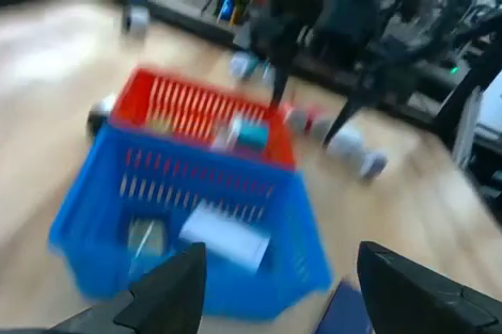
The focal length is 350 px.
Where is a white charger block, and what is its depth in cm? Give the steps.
Pixel: (232, 239)
Edges: (188, 219), (264, 254)
Size in pixels = sqrt((264 - 188)^2 + (254 - 219)^2) = 84 px
Physical size: about 6.1 cm
Distance from the camera = focal length * physical size / size in pixels = 350 * 6.1 / 84 = 25.4 cm
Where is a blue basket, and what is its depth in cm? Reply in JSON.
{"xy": [148, 176], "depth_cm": 26.4}
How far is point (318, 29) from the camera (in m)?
0.35
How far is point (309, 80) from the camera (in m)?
0.65
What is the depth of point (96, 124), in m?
0.30
